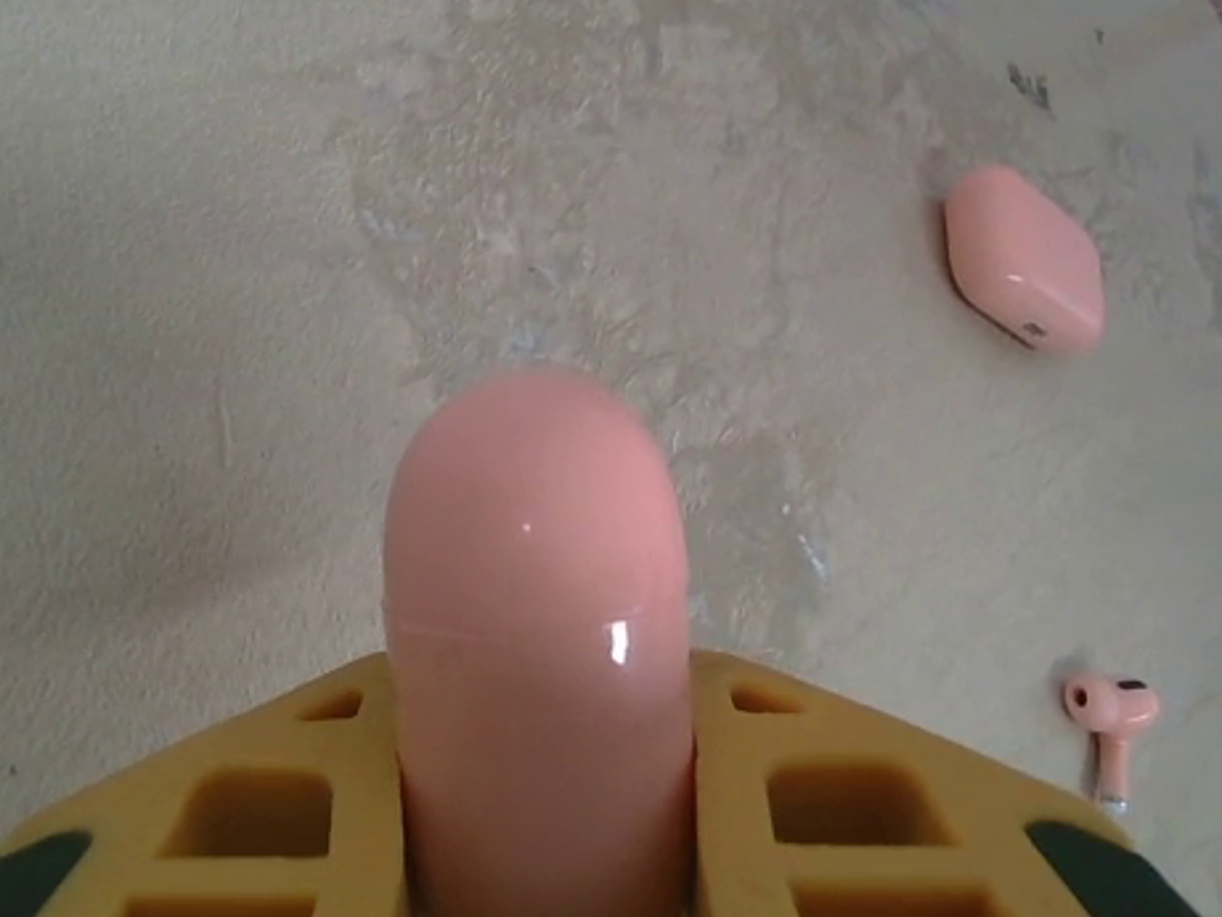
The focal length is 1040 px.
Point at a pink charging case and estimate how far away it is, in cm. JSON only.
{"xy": [1021, 261], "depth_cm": 27.7}
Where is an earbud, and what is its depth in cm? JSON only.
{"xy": [1111, 706], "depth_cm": 24.7}
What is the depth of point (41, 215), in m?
0.138
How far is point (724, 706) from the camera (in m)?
0.078
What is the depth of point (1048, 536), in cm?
27.5
